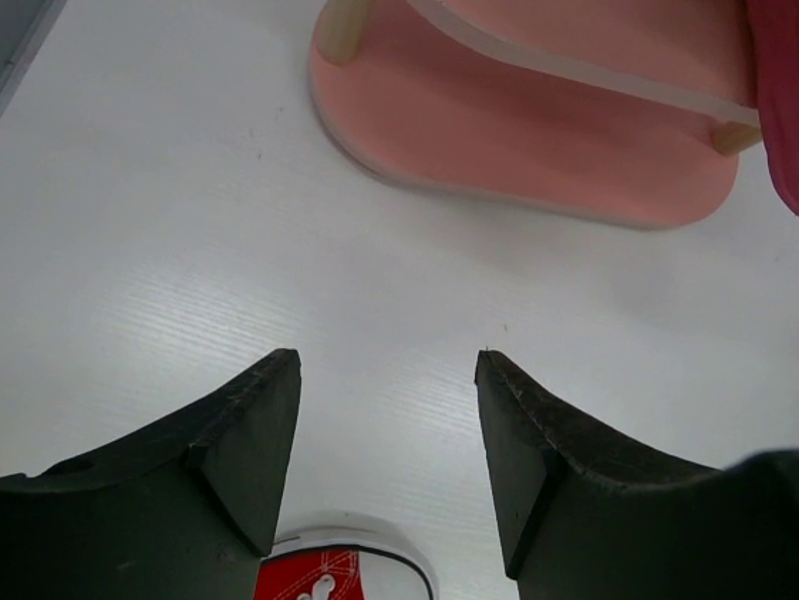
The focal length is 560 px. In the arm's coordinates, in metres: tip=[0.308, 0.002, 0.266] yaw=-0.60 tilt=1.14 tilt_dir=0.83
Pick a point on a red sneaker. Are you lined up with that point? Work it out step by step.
Red sneaker: pixel (327, 580)
Spot straight below the gripper: (296, 401)
Error right in the image ≈ 0.020 m
Error up in the image ≈ -0.109 m
Image right, in the arm's axes = (cos(yaw), sin(yaw)) = (cos(-0.60), sin(-0.60)) = (0.825, -0.565)
Image up, in the arm's axes = (-sin(yaw), cos(yaw)) = (0.565, 0.825)
Move = error right · image right + error up · image up = 0.020 · (0.825, -0.565) + (-0.109) · (0.565, 0.825) = (-0.045, -0.101) m
New position = tip + move = (0.308, 0.002) + (-0.045, -0.101) = (0.263, -0.099) m
Distance to move = √((-0.045)² + (-0.101)²) = 0.111 m
Lined up (within 0.02 m)? 0.111 ≥ 0.02, so no
